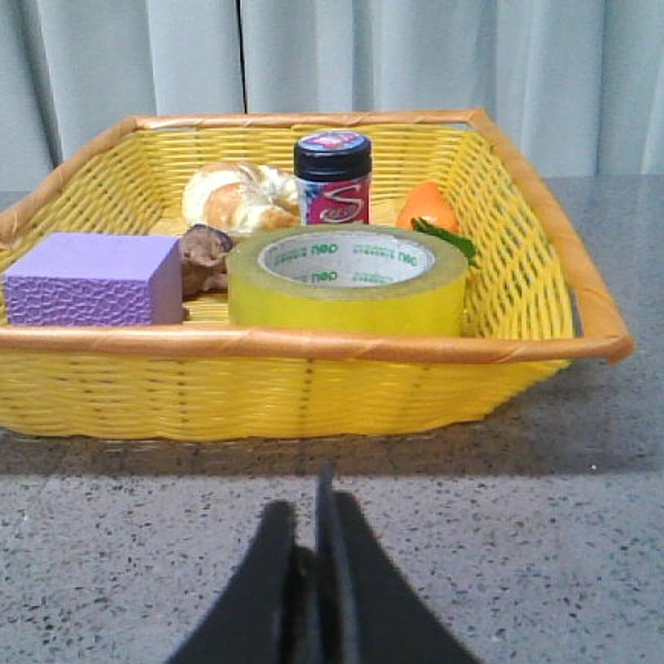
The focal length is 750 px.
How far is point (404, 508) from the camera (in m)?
0.27
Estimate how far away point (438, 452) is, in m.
0.30
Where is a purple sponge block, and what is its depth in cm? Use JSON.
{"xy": [80, 279], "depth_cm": 31.5}
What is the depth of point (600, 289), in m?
0.28
